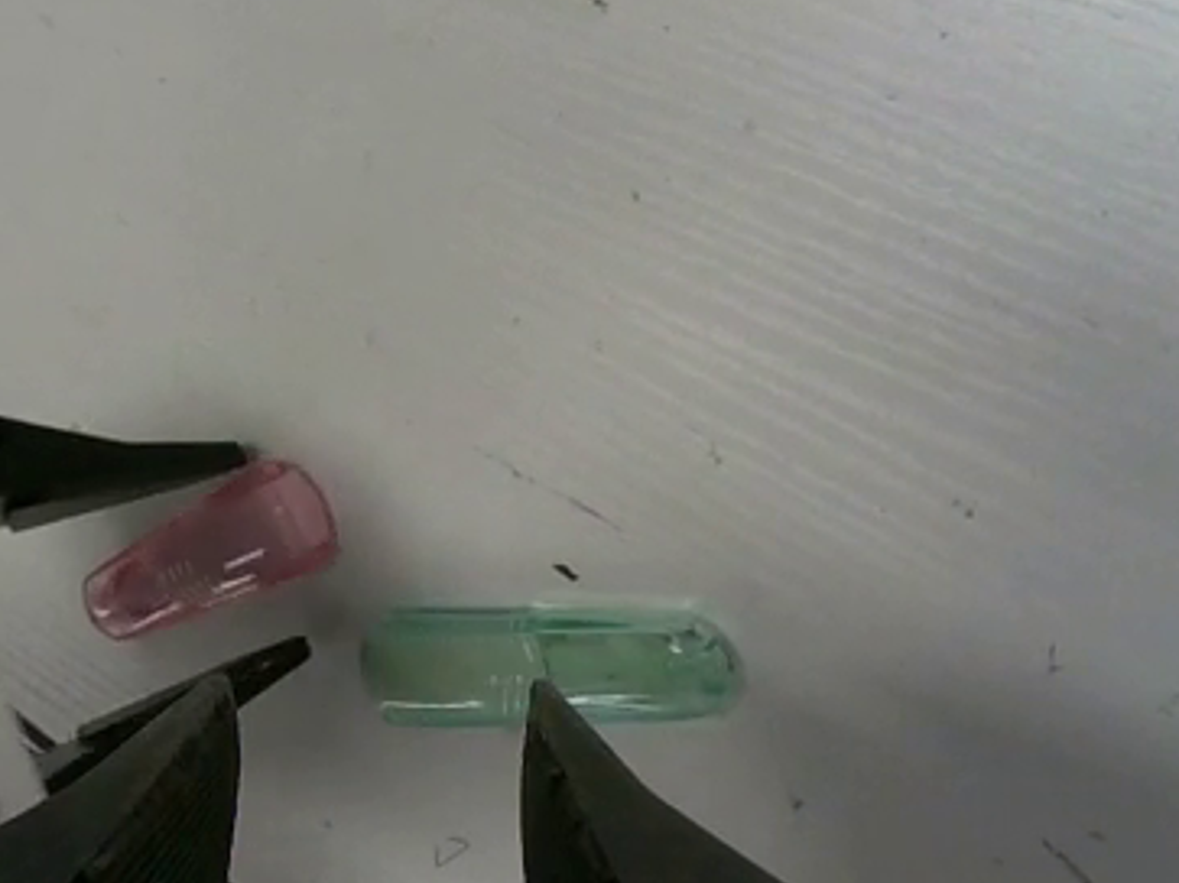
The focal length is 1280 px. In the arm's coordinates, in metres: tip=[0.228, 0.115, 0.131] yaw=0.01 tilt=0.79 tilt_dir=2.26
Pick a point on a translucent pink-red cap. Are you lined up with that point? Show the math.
Translucent pink-red cap: at (261, 530)
Spot straight below the gripper: (736, 496)
Error right in the image ≈ -0.114 m
Error up in the image ≈ -0.024 m
Image right, in the arm's axes = (cos(yaw), sin(yaw)) = (cos(0.01), sin(0.01)) = (1.000, 0.010)
Image up, in the arm's axes = (-sin(yaw), cos(yaw)) = (-0.010, 1.000)
Move = error right × image right + error up × image up = -0.114 × (1.000, 0.010) + (-0.024) × (-0.010, 1.000) = (-0.114, -0.025) m
New position = tip + move = (0.228, 0.115) + (-0.114, -0.025) = (0.114, 0.090) m
Distance to move = √((-0.114)² + (-0.025)²) = 0.117 m
Lined up (within 0.02 m)? 0.117 ≥ 0.02, so no
